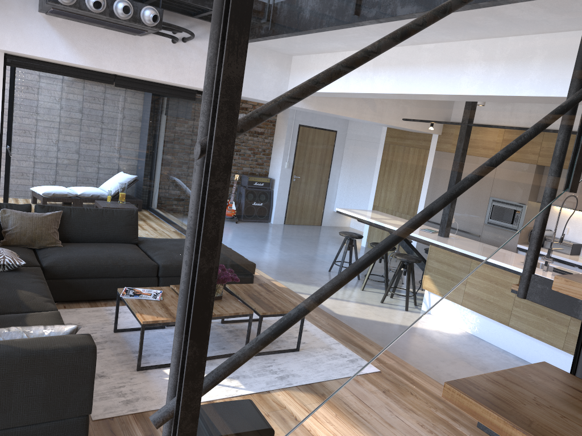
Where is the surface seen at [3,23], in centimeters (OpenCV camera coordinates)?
(-272, -191, 477)

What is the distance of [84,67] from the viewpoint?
545 cm

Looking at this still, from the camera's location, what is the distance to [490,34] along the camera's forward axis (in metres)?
0.81

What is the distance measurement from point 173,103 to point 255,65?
6.25 m

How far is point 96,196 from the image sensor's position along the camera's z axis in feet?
21.4

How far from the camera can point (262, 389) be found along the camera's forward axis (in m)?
0.73

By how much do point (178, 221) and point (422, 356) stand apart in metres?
3.69

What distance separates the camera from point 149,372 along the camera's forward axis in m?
3.32

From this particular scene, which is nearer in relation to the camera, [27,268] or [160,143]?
[27,268]

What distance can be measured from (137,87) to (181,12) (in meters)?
1.03

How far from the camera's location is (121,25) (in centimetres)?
489

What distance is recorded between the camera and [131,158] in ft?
21.4

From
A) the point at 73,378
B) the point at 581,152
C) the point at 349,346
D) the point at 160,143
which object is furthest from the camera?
the point at 160,143

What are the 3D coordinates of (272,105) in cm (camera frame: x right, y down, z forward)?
(-2, -15, 63)

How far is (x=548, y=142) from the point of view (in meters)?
0.96

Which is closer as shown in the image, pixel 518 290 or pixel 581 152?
pixel 581 152

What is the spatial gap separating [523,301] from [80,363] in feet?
14.1

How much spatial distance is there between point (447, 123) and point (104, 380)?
9.67 ft

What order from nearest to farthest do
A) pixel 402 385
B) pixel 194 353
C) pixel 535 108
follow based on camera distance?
pixel 194 353 < pixel 535 108 < pixel 402 385

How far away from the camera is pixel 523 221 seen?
979 mm

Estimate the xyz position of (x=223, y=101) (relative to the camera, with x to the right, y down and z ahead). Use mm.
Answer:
(-79, -145, 590)

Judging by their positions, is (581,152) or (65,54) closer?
(581,152)

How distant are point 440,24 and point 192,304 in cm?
54
